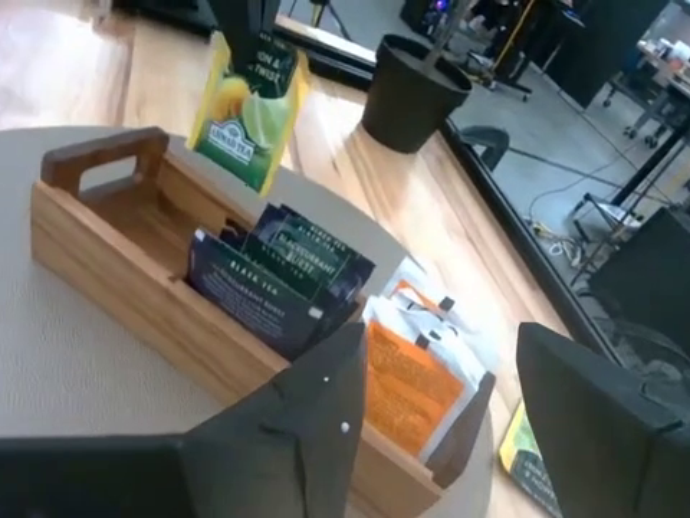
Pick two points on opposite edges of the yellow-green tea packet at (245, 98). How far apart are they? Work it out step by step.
True size ≈ 7.2 cm
Edge pixels: (220, 165), (270, 36)
Size in the image = √((270 - 220)² + (165 - 36)²) = 138 px
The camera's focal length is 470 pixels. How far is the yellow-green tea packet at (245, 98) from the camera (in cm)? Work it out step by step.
Depth = focal length · true size / size in the image = 470 · 7.2 / 138 = 24.5 cm
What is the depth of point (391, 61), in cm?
49.5
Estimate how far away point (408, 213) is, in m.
0.467
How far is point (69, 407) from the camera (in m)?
0.205
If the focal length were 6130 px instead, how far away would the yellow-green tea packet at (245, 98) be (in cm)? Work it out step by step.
Depth = focal length · true size / size in the image = 6130 · 7.2 / 138 = 319.8 cm
